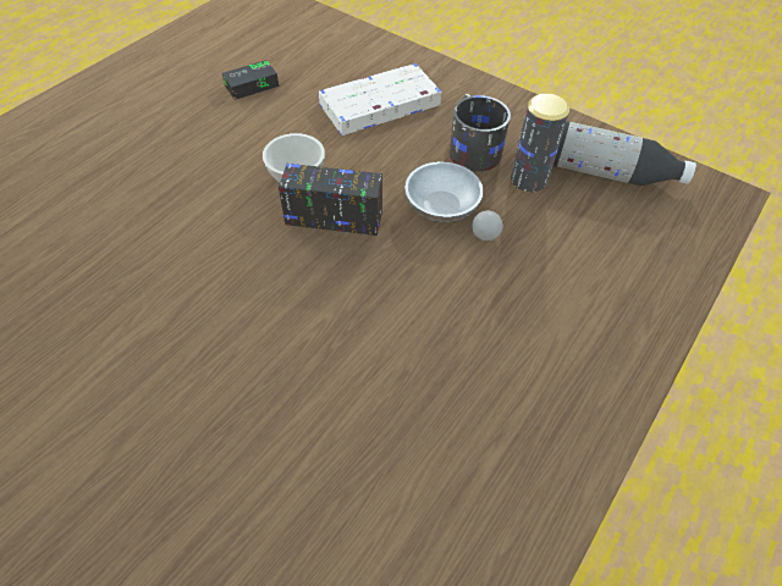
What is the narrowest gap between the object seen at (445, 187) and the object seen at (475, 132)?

3.2 cm

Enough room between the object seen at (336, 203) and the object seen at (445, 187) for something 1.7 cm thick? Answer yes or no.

yes

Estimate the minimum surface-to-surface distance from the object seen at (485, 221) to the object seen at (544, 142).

8.3 cm

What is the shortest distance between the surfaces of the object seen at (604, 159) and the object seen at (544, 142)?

0.6 cm

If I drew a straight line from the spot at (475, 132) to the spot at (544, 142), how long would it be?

9.9 cm

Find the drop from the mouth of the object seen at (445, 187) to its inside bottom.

3.0 cm

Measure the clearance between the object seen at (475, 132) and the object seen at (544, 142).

2.8 cm

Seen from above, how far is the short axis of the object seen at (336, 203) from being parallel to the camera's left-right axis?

83°

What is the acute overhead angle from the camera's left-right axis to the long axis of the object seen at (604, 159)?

19°

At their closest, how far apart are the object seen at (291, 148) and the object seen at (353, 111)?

7.3 cm

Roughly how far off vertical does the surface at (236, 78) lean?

89°

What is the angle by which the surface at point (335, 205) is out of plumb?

0°

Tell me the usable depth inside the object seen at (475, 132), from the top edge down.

7.0 cm

